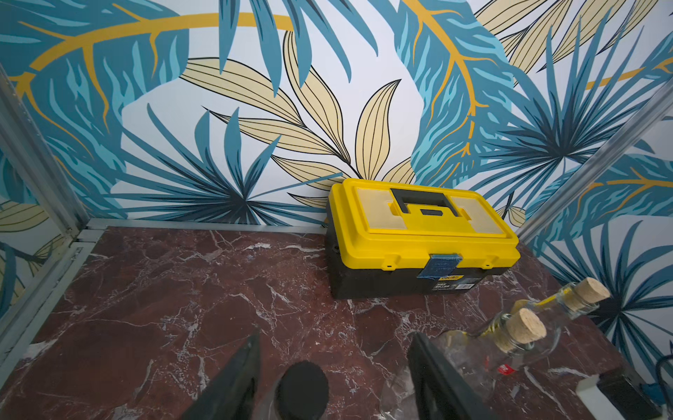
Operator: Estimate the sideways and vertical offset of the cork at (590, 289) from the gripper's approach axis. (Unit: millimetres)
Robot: right: 271 mm, down: 96 mm
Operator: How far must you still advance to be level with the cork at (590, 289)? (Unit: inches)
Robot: 4.9 in
